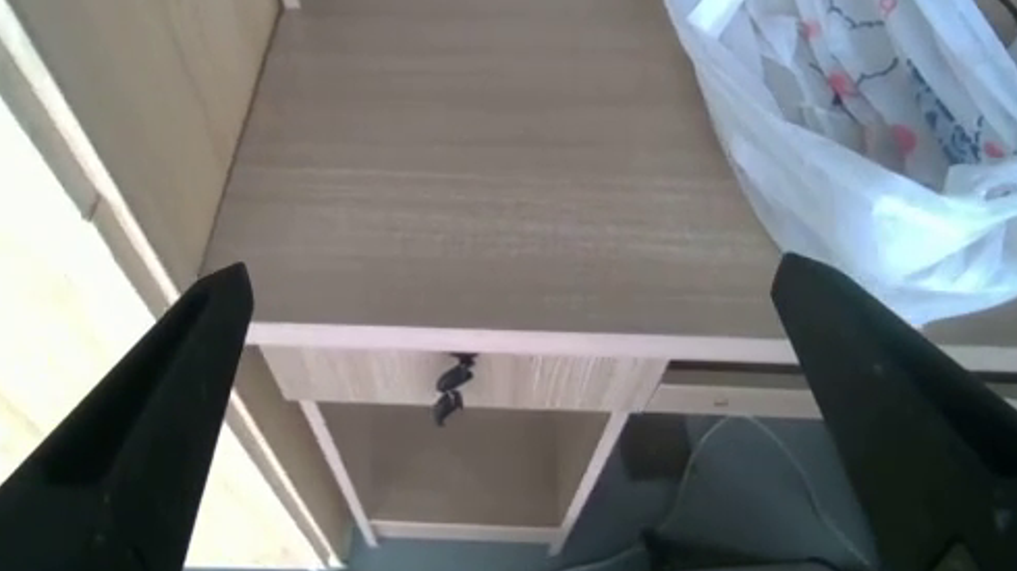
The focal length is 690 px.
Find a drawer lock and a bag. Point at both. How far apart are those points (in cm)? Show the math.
Drawer lock: at (451, 387), depth ≈ 46.9 cm
Bag: at (862, 113), depth ≈ 52.4 cm
Difference in the image plane ≈ 37.6 cm
Depth difference = 52.4 − 46.9 = 5.5 cm
Straight-line distance = √(difference in the image plane² + depth difference²) = √(37.6² + 5.5²) = 38.0 cm
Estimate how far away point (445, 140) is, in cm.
51.9
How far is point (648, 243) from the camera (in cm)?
46.5
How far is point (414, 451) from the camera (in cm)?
100.1
